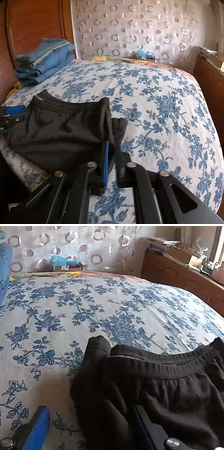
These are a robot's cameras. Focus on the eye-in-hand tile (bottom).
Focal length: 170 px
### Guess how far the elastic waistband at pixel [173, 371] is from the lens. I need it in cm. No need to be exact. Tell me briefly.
The z-distance from the camera to the elastic waistband at pixel [173, 371] is 14 cm.

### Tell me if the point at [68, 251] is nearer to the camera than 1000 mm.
no

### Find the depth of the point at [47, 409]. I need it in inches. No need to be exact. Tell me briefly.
The point at [47, 409] sits 4 in from the camera.

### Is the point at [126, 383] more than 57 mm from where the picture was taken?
yes

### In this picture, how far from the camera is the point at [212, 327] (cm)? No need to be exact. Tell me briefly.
In camera coordinates, the point at [212, 327] has a depth of 32 cm.

